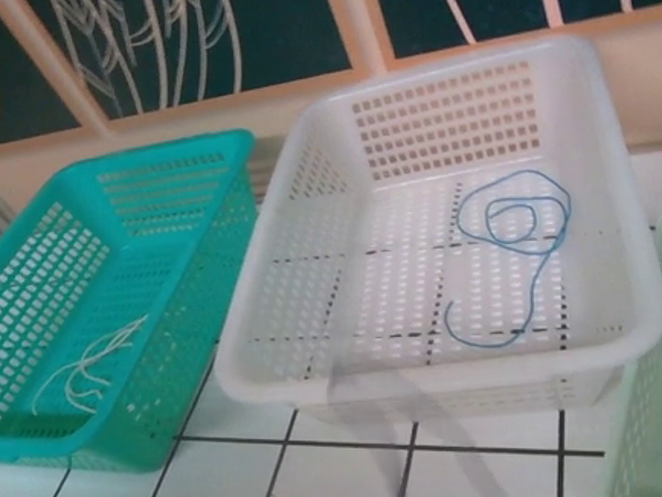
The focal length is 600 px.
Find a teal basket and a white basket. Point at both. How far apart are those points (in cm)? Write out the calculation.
Teal basket: pixel (133, 237), depth ≈ 69.7 cm
White basket: pixel (360, 256), depth ≈ 55.6 cm
Gap in the image plane ≈ 26.9 cm
Depth gap = 69.7 - 55.6 = 14.1 cm
Total distance = √(gap in the image plane² + depth gap²) = √(26.9² + 14.1²) = 30.4 cm
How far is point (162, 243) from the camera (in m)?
0.683
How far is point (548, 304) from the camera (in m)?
0.454
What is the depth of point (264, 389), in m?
0.352
